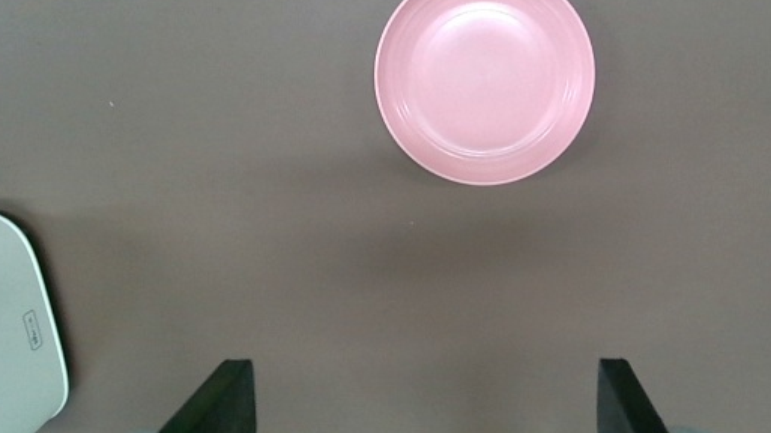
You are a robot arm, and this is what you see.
Input: Tell me the sideways offset of the pink plate at pixel x=484, y=72 relative to the end effector. Answer in inches. Just the number. Positive means right.
Output: 1.1
Input: How far forward along the gripper's axis does the pink plate at pixel x=484, y=72 sit relative to the gripper's fingertips in inches? Just the number.
Output: 15.2
Input: How much higher or lower than the tool line is the pink plate at pixel x=484, y=72, as seen by the wrist camera in inches? Just the number. Positive means up.
Output: 4.0
